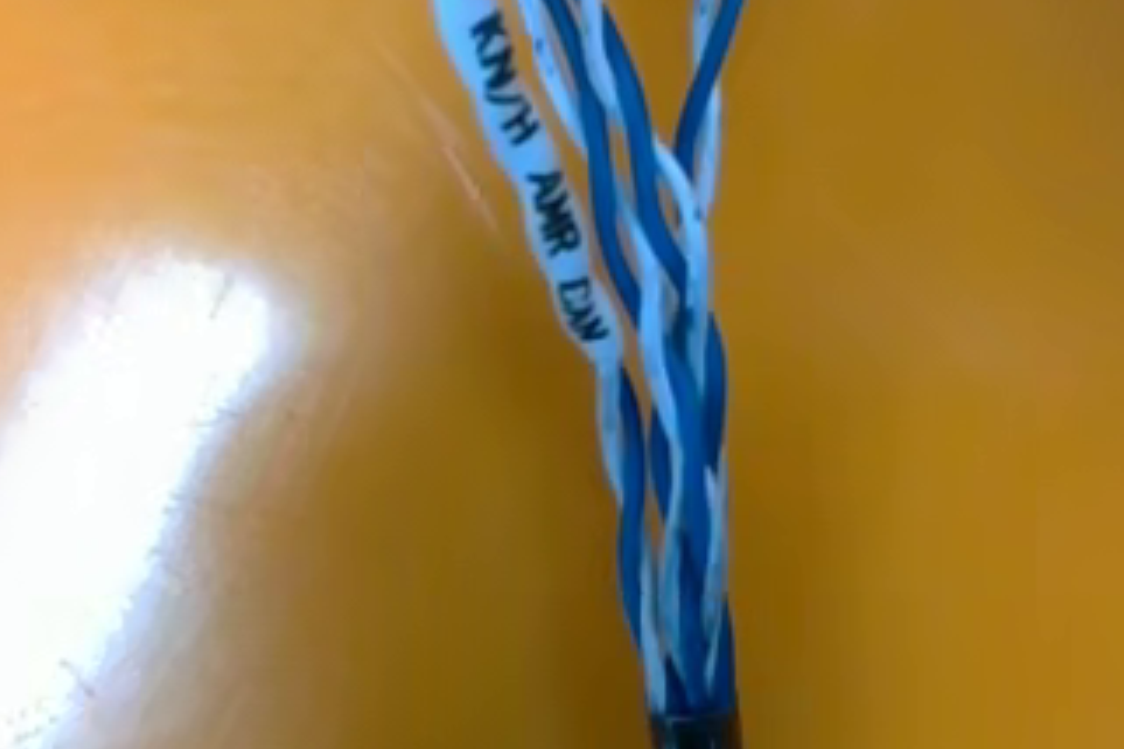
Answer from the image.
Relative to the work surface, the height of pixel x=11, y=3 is 0.0 centimetres.
